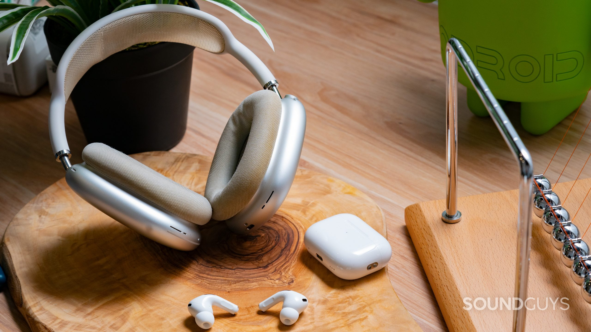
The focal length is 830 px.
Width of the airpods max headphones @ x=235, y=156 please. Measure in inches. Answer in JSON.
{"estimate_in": 6.8}
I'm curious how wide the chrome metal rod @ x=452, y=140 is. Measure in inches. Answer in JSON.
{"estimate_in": 0.3}
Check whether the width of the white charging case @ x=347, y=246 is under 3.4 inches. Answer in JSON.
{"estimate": true}
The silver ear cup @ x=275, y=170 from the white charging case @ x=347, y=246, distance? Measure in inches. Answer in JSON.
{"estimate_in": 2.9}
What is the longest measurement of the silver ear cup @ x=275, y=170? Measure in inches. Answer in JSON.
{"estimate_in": 3.5}
